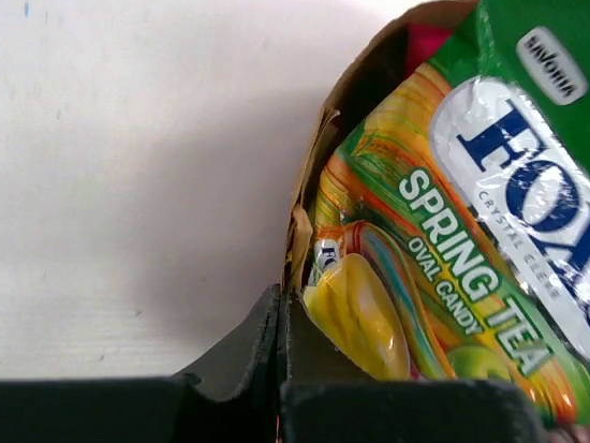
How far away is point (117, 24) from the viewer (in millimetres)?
280

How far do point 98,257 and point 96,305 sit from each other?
3.1cm

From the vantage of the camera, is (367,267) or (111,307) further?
(111,307)

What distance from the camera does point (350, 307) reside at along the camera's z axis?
158 mm

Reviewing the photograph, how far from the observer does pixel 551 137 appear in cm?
13.4

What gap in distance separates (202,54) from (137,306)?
0.19 meters

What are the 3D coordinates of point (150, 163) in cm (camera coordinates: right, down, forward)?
(-10.0, -4.0, 29.3)

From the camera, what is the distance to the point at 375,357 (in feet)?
0.50

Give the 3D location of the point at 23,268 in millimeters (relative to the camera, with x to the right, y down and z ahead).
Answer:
(-167, 29, 259)

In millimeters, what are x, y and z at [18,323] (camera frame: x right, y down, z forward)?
(-170, 63, 259)

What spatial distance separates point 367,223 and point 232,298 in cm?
19.0

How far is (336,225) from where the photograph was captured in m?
0.17

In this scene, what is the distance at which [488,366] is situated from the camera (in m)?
0.15

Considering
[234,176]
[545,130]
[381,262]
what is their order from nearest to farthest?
[545,130], [381,262], [234,176]

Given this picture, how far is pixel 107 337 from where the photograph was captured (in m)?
0.28

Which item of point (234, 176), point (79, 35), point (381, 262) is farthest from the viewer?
point (234, 176)

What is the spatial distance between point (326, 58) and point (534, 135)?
25.5cm

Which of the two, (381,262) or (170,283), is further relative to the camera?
(170,283)

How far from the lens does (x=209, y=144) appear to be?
0.31m

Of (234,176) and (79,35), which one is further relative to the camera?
(234,176)

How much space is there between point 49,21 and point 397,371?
283 mm

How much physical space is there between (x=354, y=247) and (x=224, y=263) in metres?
0.18

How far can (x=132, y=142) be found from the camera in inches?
11.27
